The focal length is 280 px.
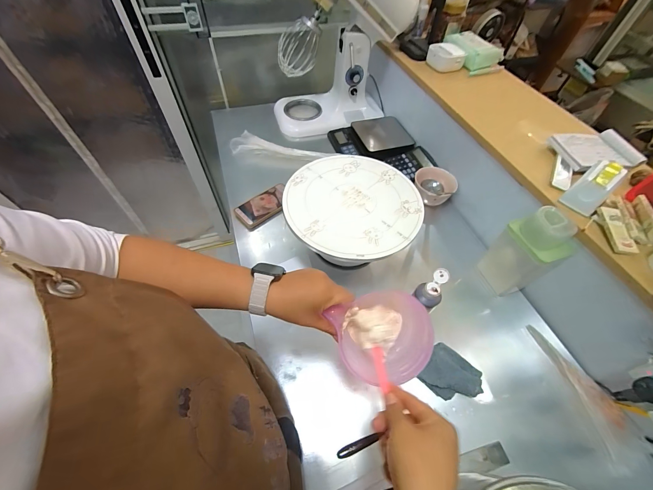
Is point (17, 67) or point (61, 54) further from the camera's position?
point (61, 54)

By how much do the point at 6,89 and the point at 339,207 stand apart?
4.329 feet

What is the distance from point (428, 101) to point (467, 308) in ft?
1.949

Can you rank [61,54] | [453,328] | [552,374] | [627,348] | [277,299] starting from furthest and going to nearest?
[61,54] → [453,328] → [552,374] → [627,348] → [277,299]

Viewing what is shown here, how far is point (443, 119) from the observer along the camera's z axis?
0.781 meters

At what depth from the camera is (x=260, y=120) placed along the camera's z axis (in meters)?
1.020

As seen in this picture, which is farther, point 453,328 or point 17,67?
point 17,67

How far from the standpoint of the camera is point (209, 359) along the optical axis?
0.850 ft

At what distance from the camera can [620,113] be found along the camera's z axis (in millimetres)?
1726

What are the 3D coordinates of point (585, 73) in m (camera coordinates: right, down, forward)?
(1.741, -1.151, 1.867)

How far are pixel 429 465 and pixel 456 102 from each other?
0.902 metres

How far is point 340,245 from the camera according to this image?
51.7cm

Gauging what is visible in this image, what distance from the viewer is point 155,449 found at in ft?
0.560

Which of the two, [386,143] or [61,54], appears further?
[61,54]

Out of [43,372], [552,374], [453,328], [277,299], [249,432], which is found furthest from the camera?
[453,328]

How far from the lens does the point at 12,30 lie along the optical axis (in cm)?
98.9

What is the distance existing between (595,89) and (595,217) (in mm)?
2013

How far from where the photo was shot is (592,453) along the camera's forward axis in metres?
0.546

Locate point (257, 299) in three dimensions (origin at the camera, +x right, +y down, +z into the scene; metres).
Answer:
(-0.086, 0.068, 0.347)

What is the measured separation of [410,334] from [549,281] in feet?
1.273

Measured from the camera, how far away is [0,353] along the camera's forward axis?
0.140 m

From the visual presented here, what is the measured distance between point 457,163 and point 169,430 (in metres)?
0.829

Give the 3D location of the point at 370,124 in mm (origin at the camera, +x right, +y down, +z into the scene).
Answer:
(150, -407, 941)
